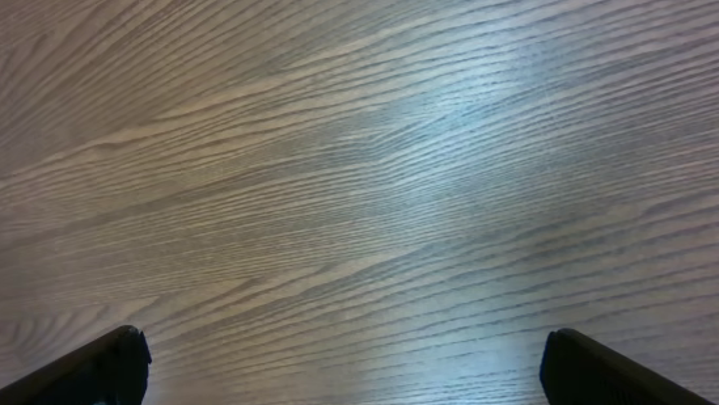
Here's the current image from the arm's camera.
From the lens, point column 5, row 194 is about 454 millimetres away.
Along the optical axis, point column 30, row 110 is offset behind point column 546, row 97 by 143 millimetres.
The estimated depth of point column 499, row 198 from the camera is 303 millimetres.
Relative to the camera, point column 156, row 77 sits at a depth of 377 millimetres.
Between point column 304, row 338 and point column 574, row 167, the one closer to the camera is point column 574, row 167.
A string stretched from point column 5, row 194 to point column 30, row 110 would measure 103 millimetres.
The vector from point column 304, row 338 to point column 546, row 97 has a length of 264 millimetres.
